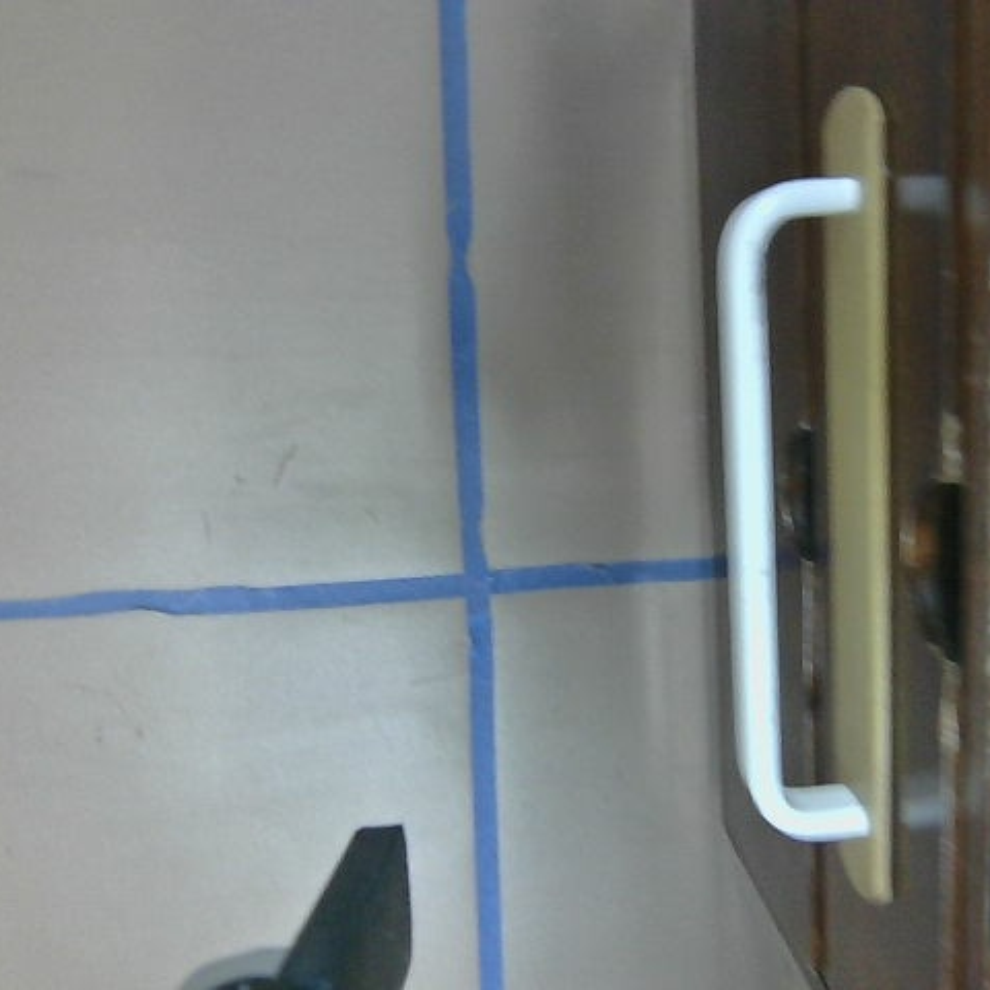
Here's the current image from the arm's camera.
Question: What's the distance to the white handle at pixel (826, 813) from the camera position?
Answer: 25.5 cm.

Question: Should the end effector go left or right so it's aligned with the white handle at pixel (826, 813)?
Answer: Right.

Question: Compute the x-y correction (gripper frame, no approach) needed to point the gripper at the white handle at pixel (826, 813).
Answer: Right 4.2 cm, down 3.7 cm.

